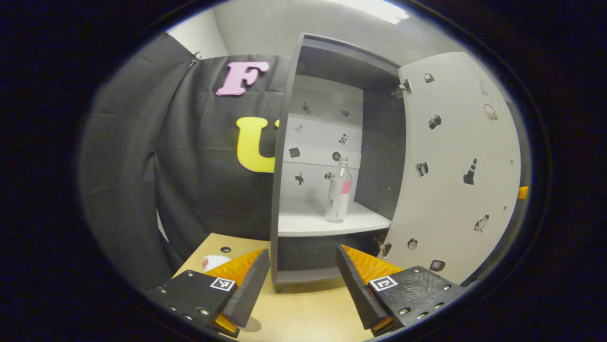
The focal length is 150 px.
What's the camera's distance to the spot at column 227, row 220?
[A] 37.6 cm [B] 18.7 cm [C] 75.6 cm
[C]
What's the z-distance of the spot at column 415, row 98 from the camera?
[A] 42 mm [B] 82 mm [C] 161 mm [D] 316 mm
[D]
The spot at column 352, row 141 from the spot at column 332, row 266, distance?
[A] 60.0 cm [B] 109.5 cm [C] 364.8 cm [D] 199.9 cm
[A]
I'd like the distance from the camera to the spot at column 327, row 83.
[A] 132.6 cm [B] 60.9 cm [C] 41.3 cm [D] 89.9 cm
[B]
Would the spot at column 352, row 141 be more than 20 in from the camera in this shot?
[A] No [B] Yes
[B]
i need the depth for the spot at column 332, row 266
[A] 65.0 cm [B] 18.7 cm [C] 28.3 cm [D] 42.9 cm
[D]
